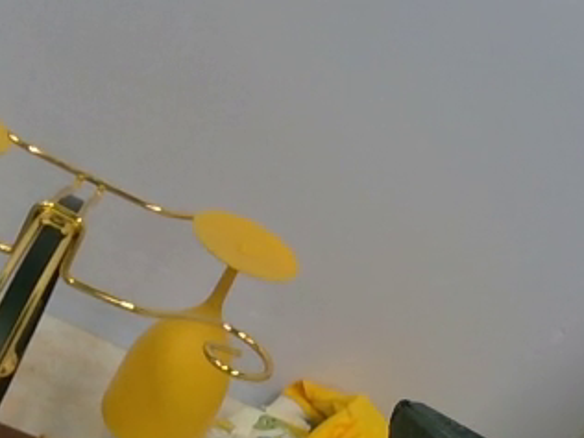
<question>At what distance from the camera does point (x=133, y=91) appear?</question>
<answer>The depth is 641 millimetres.</answer>
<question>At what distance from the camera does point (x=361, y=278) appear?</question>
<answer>The depth is 708 millimetres.</answer>
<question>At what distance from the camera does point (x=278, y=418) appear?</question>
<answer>The depth is 708 millimetres.</answer>
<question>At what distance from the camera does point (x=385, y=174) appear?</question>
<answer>The depth is 664 millimetres.</answer>
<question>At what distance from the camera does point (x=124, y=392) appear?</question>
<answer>The depth is 488 millimetres.</answer>
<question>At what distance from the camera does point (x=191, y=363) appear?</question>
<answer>The depth is 475 millimetres.</answer>
